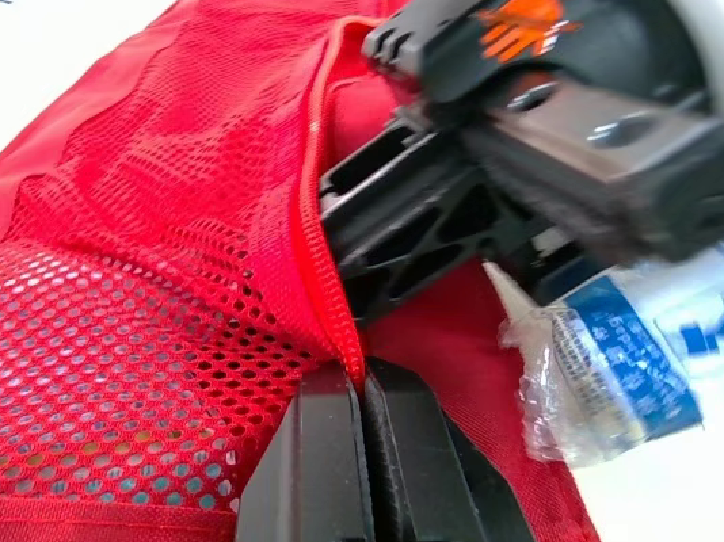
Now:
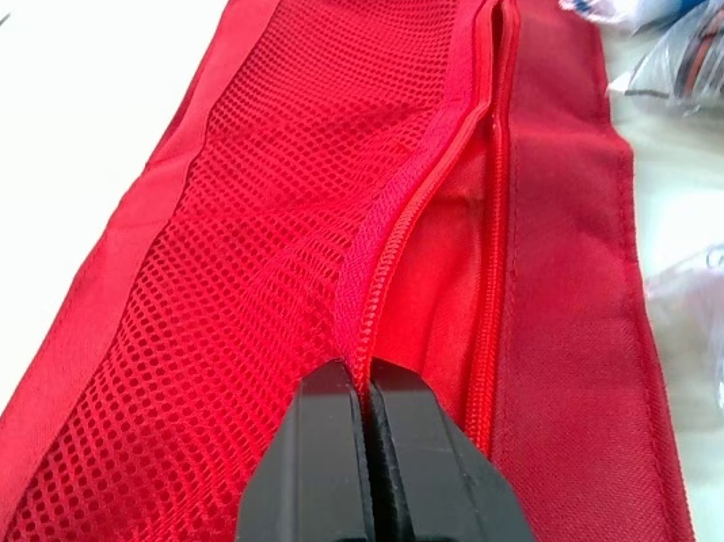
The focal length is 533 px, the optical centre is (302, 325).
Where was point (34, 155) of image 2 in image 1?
[46, 61]
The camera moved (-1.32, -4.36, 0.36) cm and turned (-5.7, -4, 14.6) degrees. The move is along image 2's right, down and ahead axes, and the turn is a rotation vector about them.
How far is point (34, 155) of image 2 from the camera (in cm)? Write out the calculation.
In image 1: (46, 61)
Lens distortion: small
Corrected for the turn = (46, 61) rotated by (5.7, 4, -14.6) degrees = (14, 74)
Parallax in y = 74 - 155 = -81 px
Pixels from centre = 74 - 325 = -251 px
Depth = (focal length × move down - pixels from centre × move ahead) / parallax = (533 × (-4.36) - (-251) × 0.36) / (-81) = (-2323.88 - (-90.36)) / (-81) = -2233.52 / (-81) = 27.6 cm
